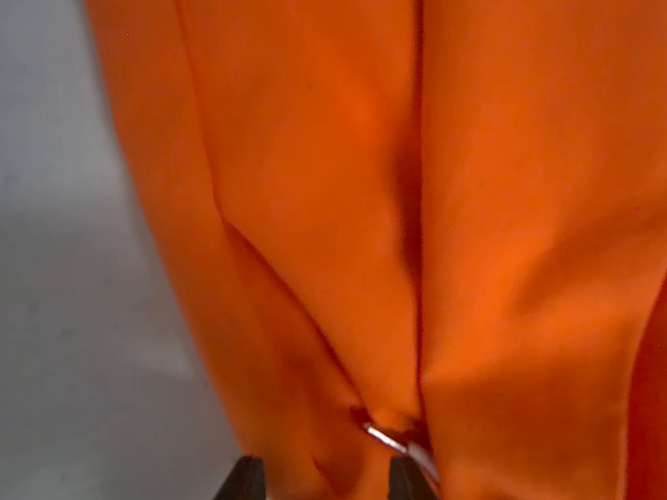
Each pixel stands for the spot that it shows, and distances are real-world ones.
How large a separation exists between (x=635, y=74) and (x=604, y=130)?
0.016 meters

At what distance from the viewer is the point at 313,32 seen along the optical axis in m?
0.091

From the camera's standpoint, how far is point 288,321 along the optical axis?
4.03 inches

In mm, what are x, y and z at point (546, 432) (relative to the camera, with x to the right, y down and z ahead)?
(62, 50, 111)

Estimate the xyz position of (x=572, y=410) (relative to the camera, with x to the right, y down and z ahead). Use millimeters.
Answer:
(69, 43, 111)

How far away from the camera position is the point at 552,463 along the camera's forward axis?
11.1cm

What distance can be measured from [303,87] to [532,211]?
0.215 feet

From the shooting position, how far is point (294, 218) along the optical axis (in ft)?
0.310

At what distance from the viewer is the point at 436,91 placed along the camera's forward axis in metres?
0.093

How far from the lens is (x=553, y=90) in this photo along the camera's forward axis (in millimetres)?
98

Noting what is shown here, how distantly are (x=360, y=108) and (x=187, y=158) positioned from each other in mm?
43

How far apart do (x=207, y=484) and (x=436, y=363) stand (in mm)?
73

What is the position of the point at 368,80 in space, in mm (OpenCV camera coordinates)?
(8, -39, 95)

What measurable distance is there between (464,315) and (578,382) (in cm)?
4.1

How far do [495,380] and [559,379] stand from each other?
0.065ft

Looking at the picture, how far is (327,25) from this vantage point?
0.300ft

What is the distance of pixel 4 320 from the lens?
0.090 meters

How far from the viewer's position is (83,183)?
9.2 centimetres
